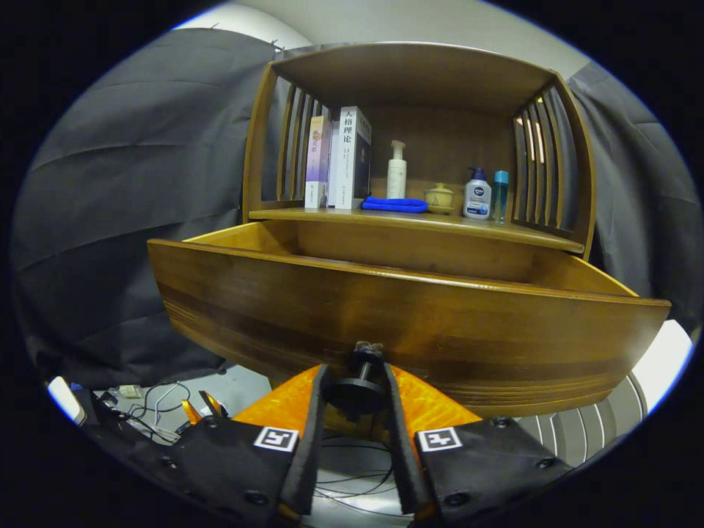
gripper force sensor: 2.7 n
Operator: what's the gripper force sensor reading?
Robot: the gripper force sensor is reading 2.7 n.
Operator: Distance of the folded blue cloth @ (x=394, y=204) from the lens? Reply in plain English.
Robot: It's about 0.471 m away.
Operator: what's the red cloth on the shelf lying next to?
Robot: the cloth on the shelf is actually blue, and it's lying between the books and the small lidded pot.
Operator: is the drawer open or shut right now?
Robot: it's pulled open
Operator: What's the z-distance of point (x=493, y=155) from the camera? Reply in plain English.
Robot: 0.499 m or so.
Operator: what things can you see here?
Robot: i can see a wooden cabinet with a drawer, some books, a white pump bottle, a blue cloth, a small lidded pot, two other bottles, dark curtains, some cables and the gripper's fingers.
